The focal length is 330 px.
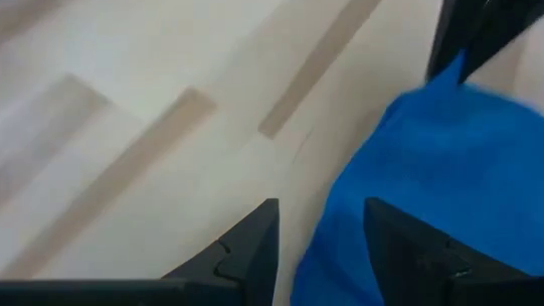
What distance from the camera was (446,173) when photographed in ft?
0.47

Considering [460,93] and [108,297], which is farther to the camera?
[460,93]

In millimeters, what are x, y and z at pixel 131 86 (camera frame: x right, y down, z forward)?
(-62, -30, 149)

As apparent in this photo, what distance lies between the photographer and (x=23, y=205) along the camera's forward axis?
12.0 centimetres

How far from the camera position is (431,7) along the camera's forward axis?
207 millimetres

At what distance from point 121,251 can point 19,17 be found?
0.411ft

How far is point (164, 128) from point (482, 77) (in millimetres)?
175

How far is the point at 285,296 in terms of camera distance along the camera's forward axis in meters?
0.12

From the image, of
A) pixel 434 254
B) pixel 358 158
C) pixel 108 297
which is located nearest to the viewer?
pixel 108 297

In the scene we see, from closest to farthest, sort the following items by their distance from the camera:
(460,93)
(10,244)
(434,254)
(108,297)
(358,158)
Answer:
1. (108,297)
2. (434,254)
3. (10,244)
4. (358,158)
5. (460,93)

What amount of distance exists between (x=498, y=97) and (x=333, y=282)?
0.427 feet

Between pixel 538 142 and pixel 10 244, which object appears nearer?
pixel 10 244

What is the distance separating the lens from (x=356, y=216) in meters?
0.13

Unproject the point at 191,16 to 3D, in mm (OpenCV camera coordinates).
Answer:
(-42, -71, 174)

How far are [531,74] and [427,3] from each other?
0.254 feet

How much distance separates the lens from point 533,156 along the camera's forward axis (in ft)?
0.49

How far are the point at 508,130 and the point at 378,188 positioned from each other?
78mm

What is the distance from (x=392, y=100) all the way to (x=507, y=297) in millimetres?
133

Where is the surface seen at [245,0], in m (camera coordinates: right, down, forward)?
(-0.014, -0.085, 0.185)

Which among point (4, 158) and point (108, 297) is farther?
point (4, 158)

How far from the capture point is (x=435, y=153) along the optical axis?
14.5 cm

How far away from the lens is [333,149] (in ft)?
0.48

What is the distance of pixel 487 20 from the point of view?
0.12 metres
